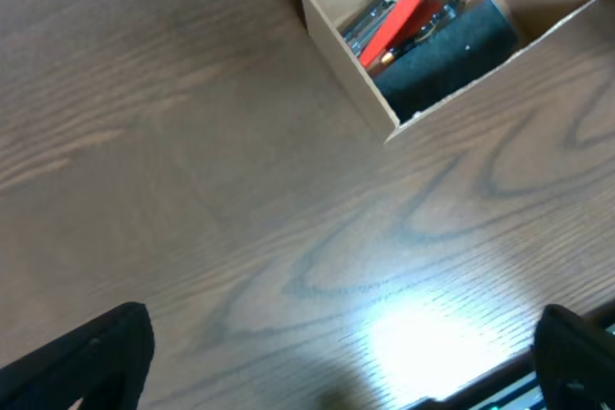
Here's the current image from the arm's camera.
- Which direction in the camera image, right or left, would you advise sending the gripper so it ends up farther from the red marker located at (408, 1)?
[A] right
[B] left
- B
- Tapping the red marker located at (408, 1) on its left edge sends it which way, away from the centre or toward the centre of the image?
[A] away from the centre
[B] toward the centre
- A
